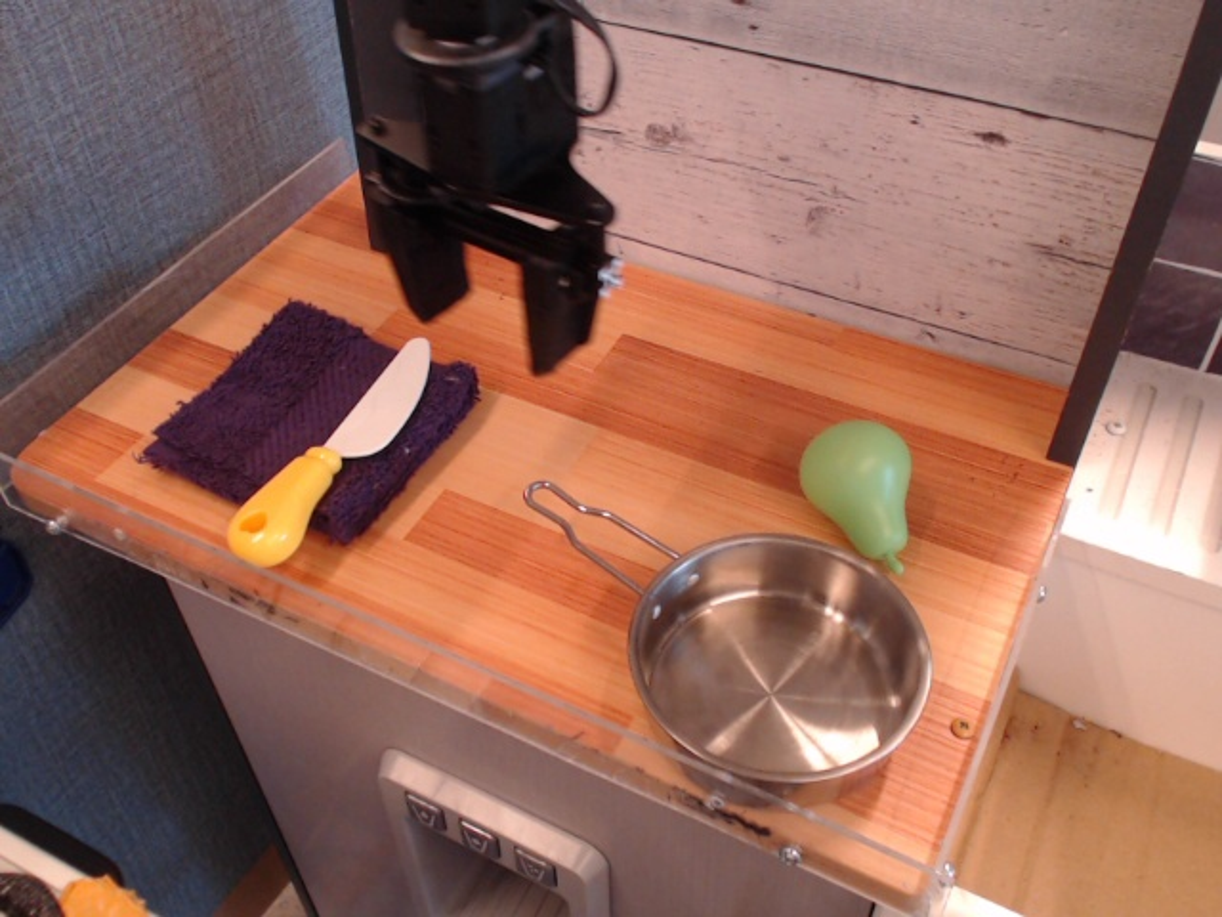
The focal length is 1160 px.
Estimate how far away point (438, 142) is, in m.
0.356
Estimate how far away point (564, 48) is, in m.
0.355
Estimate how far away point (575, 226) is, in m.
0.362
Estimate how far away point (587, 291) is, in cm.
36.6
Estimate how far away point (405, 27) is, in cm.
33.7
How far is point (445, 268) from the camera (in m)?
0.417
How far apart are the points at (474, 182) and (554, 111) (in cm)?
3.5
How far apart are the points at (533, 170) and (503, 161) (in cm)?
1.5
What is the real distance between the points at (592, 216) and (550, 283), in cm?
2.6
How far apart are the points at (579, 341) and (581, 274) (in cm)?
4.3
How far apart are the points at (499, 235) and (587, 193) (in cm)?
3.6
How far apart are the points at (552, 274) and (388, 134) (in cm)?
8.0
